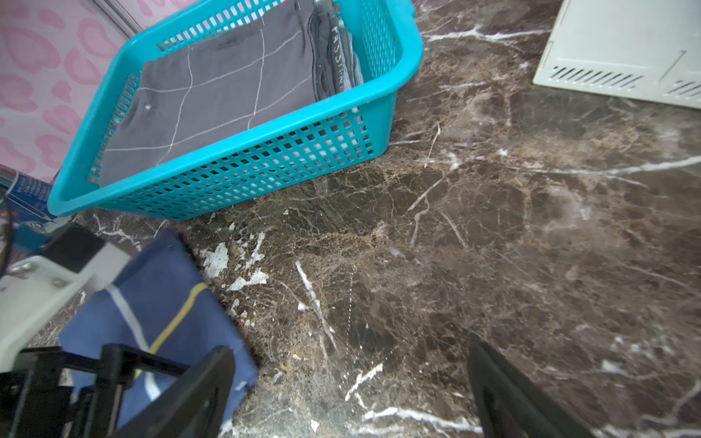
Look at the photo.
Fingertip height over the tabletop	11.5 centimeters
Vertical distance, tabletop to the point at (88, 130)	10.4 centimeters
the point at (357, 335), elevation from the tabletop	0.0 centimeters
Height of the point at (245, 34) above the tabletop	8.2 centimeters
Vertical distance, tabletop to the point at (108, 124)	9.2 centimeters
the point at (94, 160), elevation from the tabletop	9.2 centimeters
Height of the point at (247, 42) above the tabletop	8.0 centimeters
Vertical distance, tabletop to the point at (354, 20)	3.5 centimeters
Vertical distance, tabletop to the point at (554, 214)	0.0 centimeters
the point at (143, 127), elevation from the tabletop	8.7 centimeters
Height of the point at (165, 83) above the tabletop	8.5 centimeters
